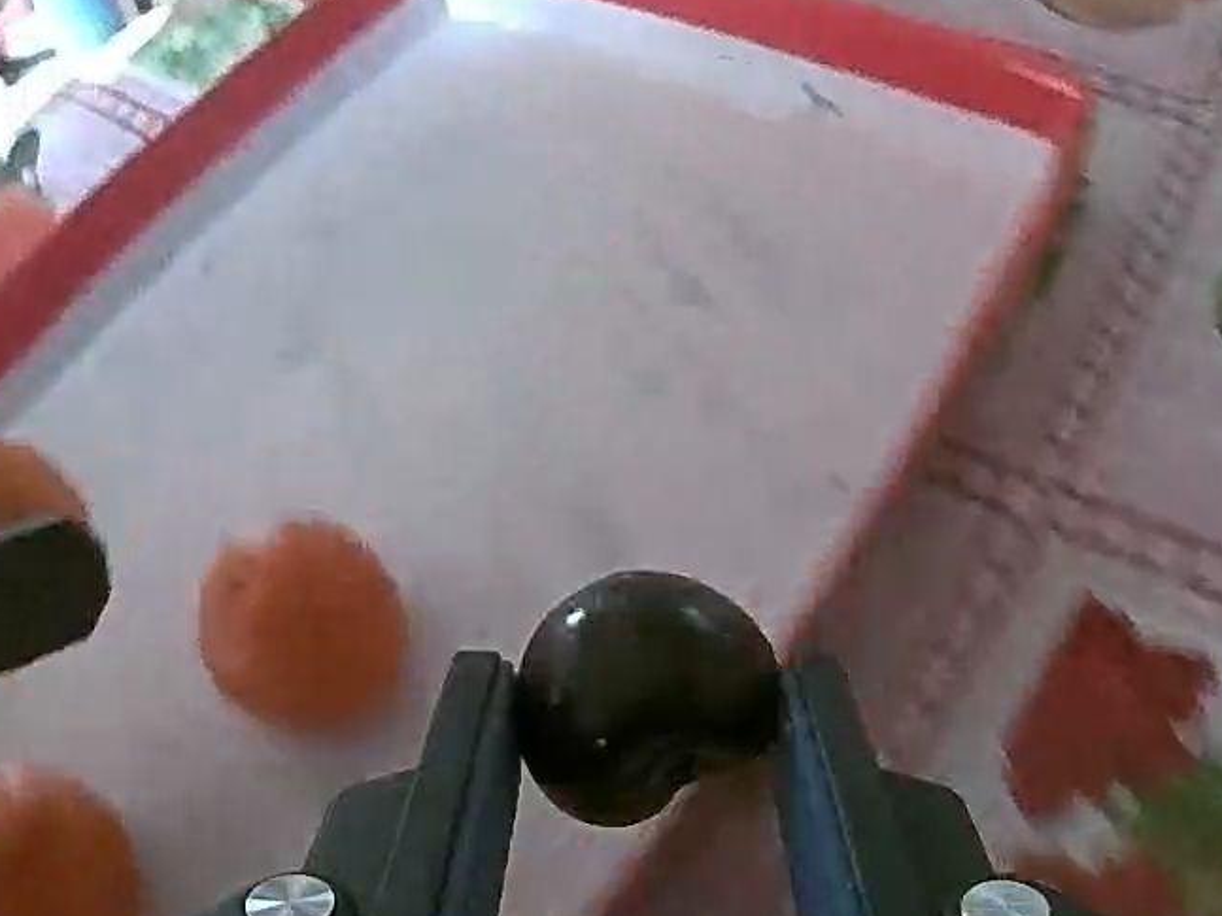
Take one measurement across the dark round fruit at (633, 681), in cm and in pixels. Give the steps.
Physical size ≈ 2.3 cm
Edges: (582, 590), (692, 784)
Size in pixels = √((692 − 582)² + (784 − 590)²) = 223 px
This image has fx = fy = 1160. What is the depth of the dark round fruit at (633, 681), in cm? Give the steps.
Depth = focal length × physical size ÷ size in pixels = 1160 × 2.3 ÷ 223 = 12.0 cm
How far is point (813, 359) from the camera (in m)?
0.226
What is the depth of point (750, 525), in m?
0.205
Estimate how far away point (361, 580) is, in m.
0.180
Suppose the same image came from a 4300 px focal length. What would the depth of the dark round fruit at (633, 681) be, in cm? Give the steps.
Depth = focal length × physical size ÷ size in pixels = 4300 × 2.3 ÷ 223 = 44.3 cm
